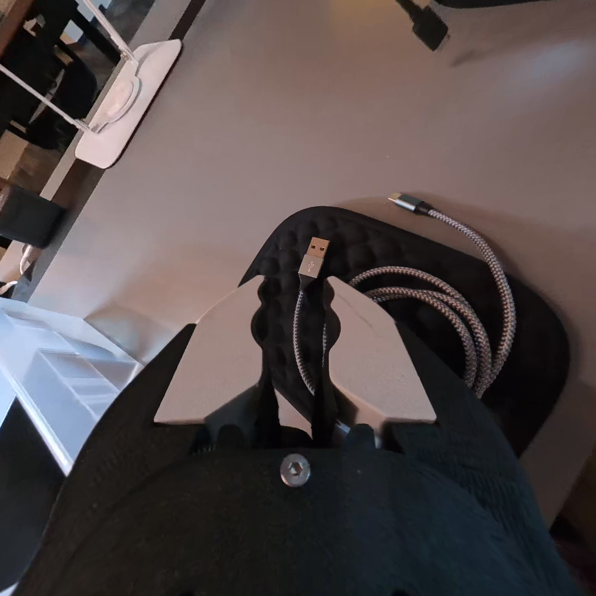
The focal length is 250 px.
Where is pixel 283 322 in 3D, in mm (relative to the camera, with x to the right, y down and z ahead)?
(-10, 16, 163)

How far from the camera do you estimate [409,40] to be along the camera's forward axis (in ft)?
0.662

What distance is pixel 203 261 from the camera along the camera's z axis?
238 millimetres

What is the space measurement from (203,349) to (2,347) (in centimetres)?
16.0

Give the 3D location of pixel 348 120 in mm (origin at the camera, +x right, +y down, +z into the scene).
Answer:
(42, -147, 207)

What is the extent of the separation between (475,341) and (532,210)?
0.085 metres

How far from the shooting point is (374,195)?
0.180 m

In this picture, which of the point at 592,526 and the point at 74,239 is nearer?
the point at 592,526

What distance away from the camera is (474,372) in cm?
11.3

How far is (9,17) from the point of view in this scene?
94.8 centimetres

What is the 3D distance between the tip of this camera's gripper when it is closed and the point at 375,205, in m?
0.086

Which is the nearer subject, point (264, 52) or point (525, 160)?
point (525, 160)

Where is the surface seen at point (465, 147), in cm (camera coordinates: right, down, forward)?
(10.8, -9.7, 16.1)

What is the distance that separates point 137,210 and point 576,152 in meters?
0.394

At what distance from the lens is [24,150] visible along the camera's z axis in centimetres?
309.6

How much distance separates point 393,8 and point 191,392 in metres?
0.335

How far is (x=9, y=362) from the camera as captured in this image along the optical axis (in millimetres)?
137

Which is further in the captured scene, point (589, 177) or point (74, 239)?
point (74, 239)

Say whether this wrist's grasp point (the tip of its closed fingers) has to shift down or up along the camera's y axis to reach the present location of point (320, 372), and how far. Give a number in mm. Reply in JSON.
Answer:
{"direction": "down", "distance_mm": 53}

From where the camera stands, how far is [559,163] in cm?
13.8

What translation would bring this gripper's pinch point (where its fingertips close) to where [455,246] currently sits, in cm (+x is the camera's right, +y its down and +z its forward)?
(9.4, -2.1, 0.5)

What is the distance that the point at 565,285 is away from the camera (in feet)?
0.405

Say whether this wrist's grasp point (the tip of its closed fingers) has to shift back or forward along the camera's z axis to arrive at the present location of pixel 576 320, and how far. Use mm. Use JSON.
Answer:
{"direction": "back", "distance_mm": 25}

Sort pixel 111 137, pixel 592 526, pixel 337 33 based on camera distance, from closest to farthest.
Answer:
pixel 592 526 → pixel 337 33 → pixel 111 137

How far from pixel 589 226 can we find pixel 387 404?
151 millimetres

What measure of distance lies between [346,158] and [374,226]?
0.081 meters

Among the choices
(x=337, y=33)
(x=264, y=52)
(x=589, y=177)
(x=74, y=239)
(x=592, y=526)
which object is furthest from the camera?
(x=74, y=239)
